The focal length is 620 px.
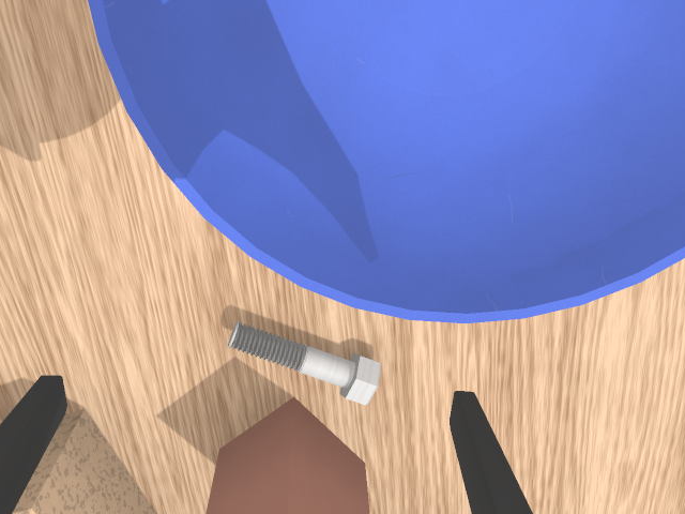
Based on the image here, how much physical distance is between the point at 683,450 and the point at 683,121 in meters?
0.15

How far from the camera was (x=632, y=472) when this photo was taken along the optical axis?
0.25 meters

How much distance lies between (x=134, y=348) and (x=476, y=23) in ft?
0.52

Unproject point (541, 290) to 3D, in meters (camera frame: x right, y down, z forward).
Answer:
(0.052, 0.009, 0.164)

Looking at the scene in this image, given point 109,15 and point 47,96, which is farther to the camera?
point 47,96

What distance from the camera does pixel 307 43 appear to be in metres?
0.17

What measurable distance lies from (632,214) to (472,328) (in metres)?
0.07

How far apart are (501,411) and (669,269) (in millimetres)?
78

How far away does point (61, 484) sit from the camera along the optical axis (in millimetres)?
205

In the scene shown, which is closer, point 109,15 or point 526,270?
point 109,15

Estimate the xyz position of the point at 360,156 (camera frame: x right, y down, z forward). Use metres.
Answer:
(0.005, -0.029, 0.180)

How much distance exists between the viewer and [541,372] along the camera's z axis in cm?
23.1

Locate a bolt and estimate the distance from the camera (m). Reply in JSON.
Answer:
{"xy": [311, 362], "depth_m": 0.212}

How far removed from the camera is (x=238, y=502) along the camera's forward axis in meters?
0.20

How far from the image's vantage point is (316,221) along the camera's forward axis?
168 millimetres

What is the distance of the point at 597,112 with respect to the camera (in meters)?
0.18

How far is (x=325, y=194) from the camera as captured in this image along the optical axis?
17.3 cm
